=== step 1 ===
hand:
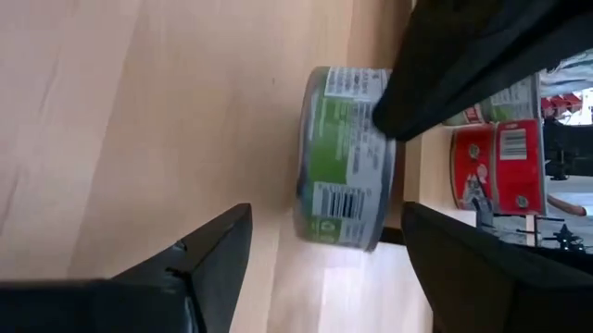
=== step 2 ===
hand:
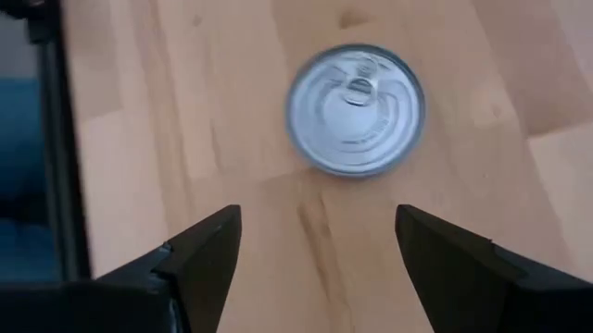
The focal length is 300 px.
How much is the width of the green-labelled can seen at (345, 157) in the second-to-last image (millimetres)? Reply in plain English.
From the image, the width of the green-labelled can seen at (345, 157) in the second-to-last image is estimated at 36 millimetres.
